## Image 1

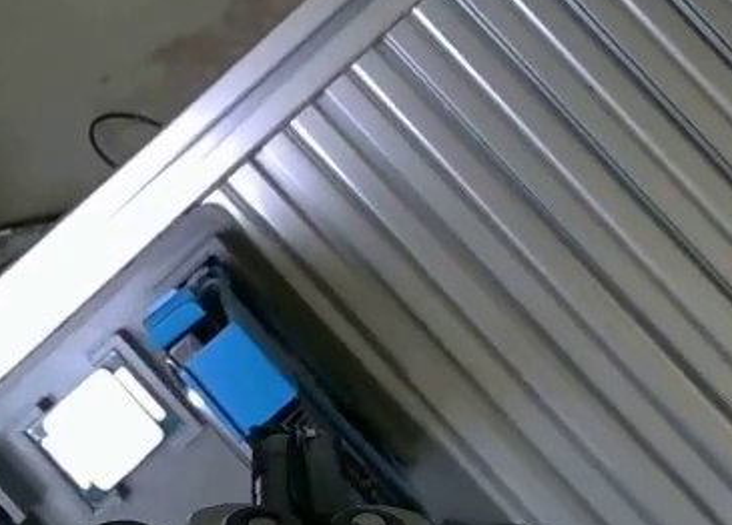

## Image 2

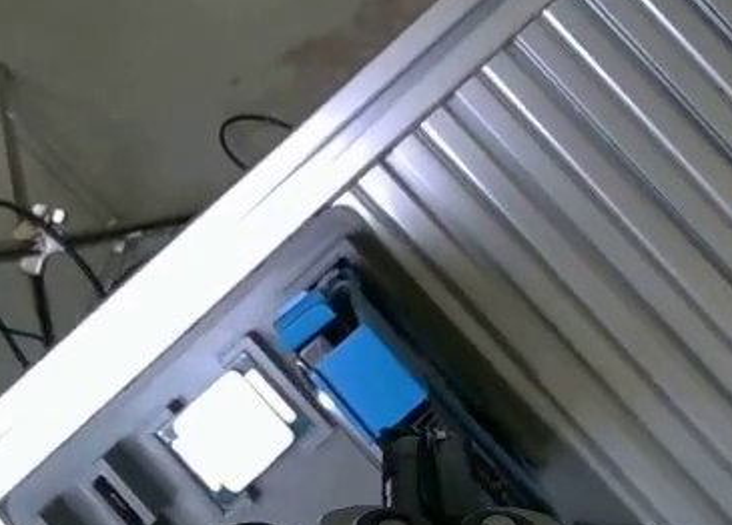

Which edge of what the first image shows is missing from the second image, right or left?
Right

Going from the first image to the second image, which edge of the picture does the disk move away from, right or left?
Left

